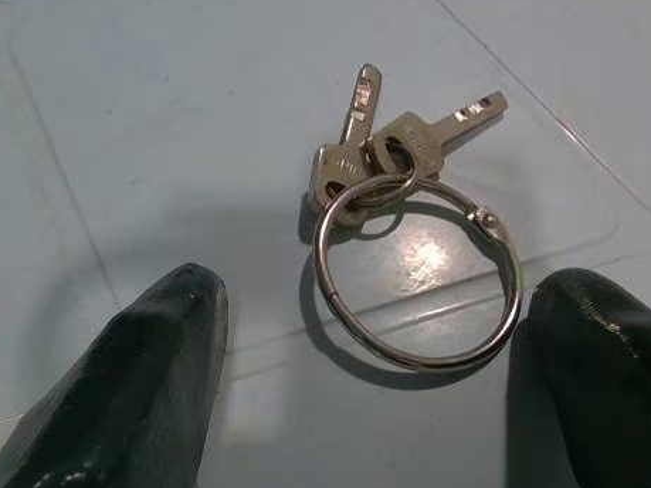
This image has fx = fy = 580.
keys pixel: [407, 231]
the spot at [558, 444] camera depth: 95 millimeters
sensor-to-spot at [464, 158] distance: 132 millimeters
